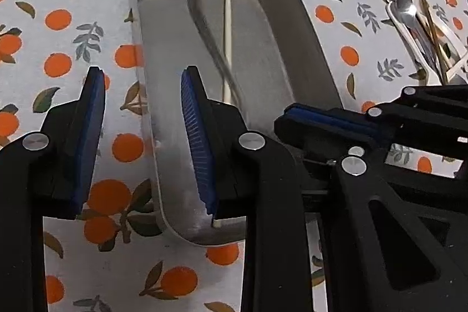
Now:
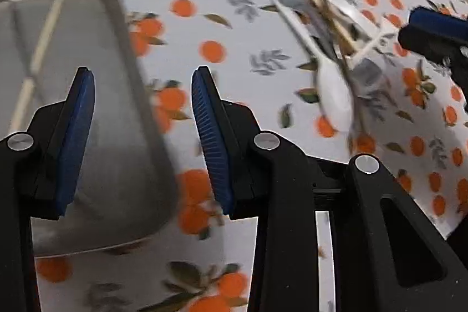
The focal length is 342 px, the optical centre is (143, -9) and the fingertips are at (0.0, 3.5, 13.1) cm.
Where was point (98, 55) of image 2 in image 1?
[264, 51]
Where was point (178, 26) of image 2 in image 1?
[323, 30]
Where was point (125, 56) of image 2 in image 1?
[300, 56]
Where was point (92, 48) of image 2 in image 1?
[260, 43]
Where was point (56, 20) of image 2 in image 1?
[231, 15]
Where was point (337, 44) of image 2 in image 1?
[438, 60]
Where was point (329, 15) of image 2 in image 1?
[432, 34]
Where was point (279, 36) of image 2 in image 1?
[396, 48]
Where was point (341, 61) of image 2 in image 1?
[442, 75]
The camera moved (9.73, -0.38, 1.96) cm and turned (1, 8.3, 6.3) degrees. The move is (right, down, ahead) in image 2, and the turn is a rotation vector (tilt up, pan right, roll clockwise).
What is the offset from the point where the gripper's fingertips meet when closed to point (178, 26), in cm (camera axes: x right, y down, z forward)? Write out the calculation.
Match in image 1: (323, 30)
Lens distortion: too large to triangulate
Depth ~ 28.4 cm
Right of the camera = (x - centre x) * depth / focal length = (178 - 143) * 28.4 / 342 = 2.9 cm
Down from the camera = (y - centre y) * depth / focal length = (26 - (-9)) * 28.4 / 342 = 2.9 cm
Offset = (right, down, depth) - fingertips = (2.9, 2.9, 28.4) - (0.0, 3.5, 13.1) = (2.9, -0.6, 15.3) cm
Between the fingers? no
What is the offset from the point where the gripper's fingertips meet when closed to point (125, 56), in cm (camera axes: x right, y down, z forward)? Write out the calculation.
Match in image 1: (300, 56)
Lens distortion: too large to triangulate
Depth ~ 25.0 cm
Right of the camera = (x - centre x) * depth / focal length = (125 - 143) * 25.0 / 342 = -1.3 cm
Down from the camera = (y - centre y) * depth / focal length = (56 - (-9)) * 25.0 / 342 = 4.8 cm
Offset = (right, down, depth) - fingertips = (-1.3, 4.8, 25.0) - (0.0, 3.5, 13.1) = (-1.3, 1.3, 11.9) cm
Between the fingers? no
